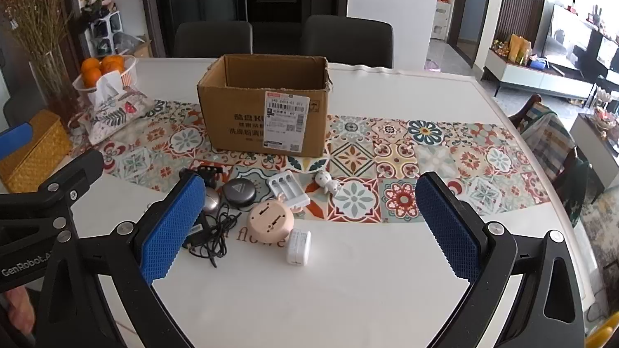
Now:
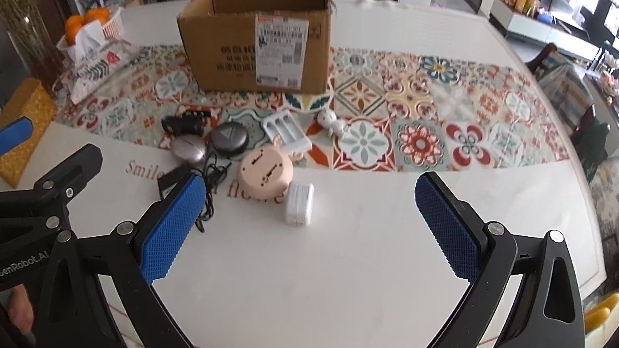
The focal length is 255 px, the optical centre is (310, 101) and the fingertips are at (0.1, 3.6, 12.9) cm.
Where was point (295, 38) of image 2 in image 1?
[298, 111]
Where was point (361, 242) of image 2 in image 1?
[351, 279]
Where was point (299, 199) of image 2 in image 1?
[298, 243]
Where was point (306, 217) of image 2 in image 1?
[304, 258]
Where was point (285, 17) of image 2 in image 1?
[290, 93]
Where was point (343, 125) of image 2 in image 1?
[337, 184]
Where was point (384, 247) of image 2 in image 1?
[371, 282]
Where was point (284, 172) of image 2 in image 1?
[287, 222]
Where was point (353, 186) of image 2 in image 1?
[344, 234]
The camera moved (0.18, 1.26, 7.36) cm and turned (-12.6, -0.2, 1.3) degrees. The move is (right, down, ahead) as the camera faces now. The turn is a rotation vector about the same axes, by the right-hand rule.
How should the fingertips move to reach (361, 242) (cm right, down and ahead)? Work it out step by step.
Same point in image 1: (351, 279)
Lens distortion: too large to triangulate
Depth ≈ 26.9 cm
Right of the camera ≈ 6.1 cm
Down from the camera ≈ 17.0 cm
From the fingertips = (right, down, depth) - fingertips = (6.1, 17.0, 26.9) - (0.1, 3.6, 12.9) = (6.0, 13.4, 14.0) cm
Is that point where the fingertips would close? no
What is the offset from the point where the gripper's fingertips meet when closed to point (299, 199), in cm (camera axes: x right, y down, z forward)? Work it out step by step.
Same point in image 1: (298, 243)
Lens distortion: too large to triangulate
Depth ≈ 26.6 cm
Right of the camera ≈ -1.2 cm
Down from the camera ≈ 10.8 cm
From the fingertips = (right, down, depth) - fingertips = (-1.2, 10.8, 26.6) - (0.1, 3.6, 12.9) = (-1.3, 7.2, 13.7) cm
Is that point where the fingertips would close? no
